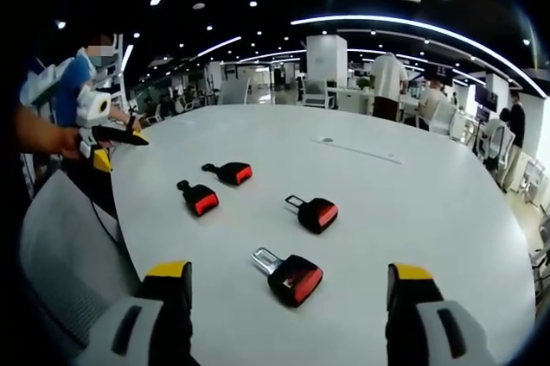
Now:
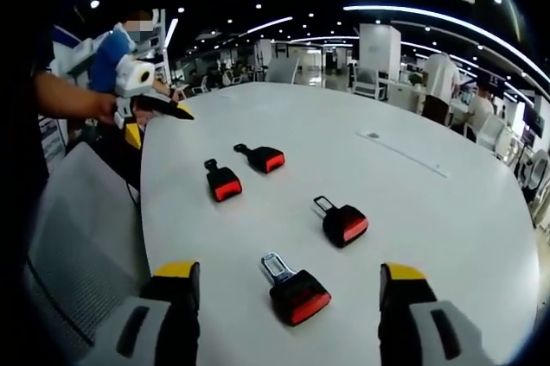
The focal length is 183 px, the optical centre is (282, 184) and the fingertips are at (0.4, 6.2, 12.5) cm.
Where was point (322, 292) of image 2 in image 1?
[314, 268]
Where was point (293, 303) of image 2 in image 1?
[292, 283]
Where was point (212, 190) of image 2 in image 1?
[190, 206]
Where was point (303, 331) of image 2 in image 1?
[306, 308]
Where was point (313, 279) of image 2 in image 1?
[303, 260]
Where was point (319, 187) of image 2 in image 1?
[287, 189]
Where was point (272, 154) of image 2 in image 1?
[240, 168]
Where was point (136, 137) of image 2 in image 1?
[106, 162]
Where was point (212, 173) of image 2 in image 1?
[186, 192]
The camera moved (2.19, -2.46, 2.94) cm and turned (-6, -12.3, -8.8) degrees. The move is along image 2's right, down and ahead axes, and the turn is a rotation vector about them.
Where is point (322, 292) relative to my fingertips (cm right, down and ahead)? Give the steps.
In image 1: (314, 268)
Lens distortion: too large to triangulate
Depth by eye ≈ 14.9 cm
Right of the camera ≈ 3.8 cm
Down from the camera ≈ 10.2 cm
From the fingertips = (right, down, depth) - fingertips = (3.8, 10.2, 14.9) - (0.4, 6.2, 12.5) = (3.4, 4.0, 2.4) cm
Would closing now pinch that exact spot? no
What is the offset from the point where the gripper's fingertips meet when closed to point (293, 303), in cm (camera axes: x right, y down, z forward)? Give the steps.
In image 1: (292, 283)
Lens distortion: too large to triangulate
Depth by eye ≈ 14.2 cm
Right of the camera ≈ 1.1 cm
Down from the camera ≈ 11.0 cm
From the fingertips = (right, down, depth) - fingertips = (1.1, 11.0, 14.2) - (0.4, 6.2, 12.5) = (0.7, 4.8, 1.7) cm
Would closing now pinch that exact spot? no
